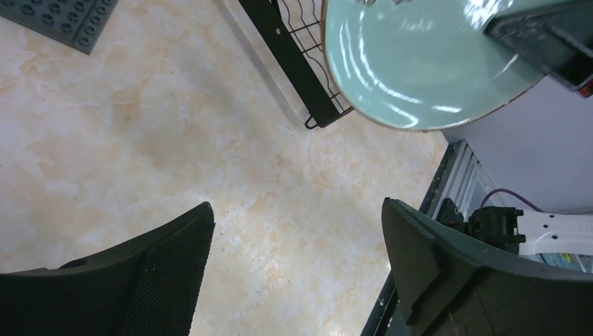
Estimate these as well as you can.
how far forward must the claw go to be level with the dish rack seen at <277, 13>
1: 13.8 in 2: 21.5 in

1

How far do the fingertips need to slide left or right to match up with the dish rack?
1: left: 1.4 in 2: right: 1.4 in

1

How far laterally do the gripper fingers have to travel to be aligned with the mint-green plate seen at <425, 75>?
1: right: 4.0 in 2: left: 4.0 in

1

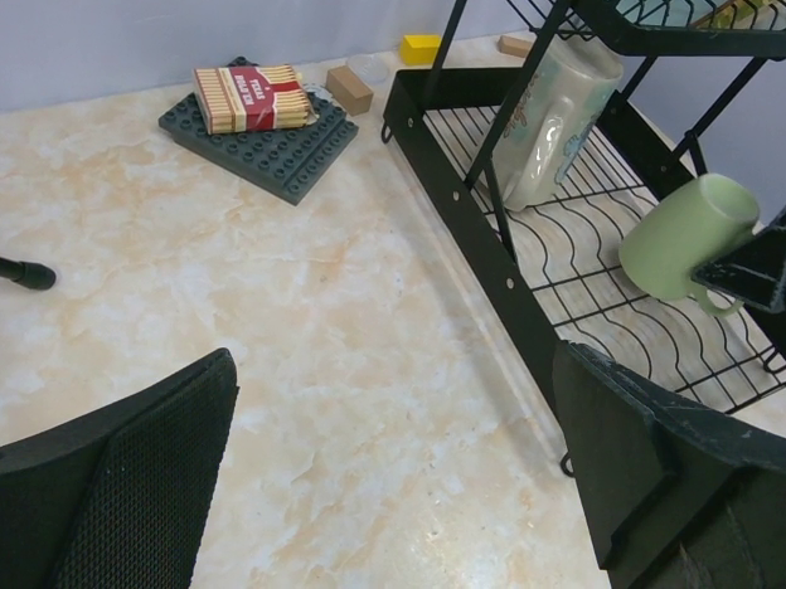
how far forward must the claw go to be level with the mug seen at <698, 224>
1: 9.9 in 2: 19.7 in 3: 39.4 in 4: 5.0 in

1

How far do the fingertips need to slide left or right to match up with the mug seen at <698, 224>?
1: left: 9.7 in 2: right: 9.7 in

2

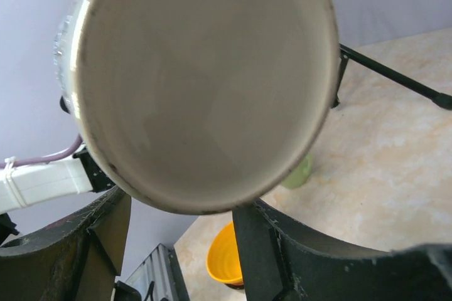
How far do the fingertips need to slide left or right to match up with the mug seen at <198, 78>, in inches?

right: 0.3 in

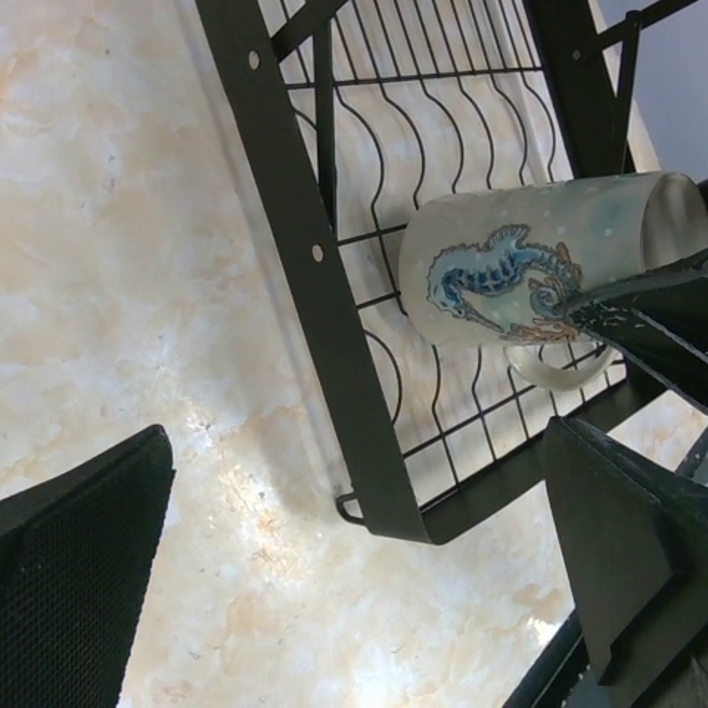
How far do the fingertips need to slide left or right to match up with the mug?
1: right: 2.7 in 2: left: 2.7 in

1

